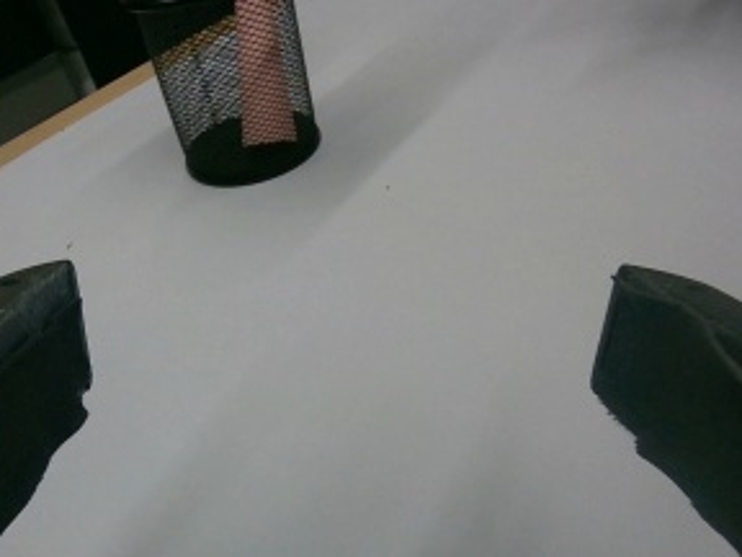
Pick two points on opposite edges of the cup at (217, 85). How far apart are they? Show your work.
Real span ≈ 7.6 cm
Opposite edges: (164, 96), (305, 69)
Span in the image = sqrt((305 - 164)^2 + (96 - 69)^2) = 144 px
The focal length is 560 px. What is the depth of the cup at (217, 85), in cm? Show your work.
Distance from the camera = focal length * real span / span in the image = 560 * 7.6 / 144 = 29.6 cm
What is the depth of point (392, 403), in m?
0.182
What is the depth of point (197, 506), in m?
0.167
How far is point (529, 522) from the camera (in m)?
0.145
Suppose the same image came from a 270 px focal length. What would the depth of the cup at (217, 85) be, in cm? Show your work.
Distance from the camera = focal length * real span / span in the image = 270 * 7.6 / 144 = 14.2 cm
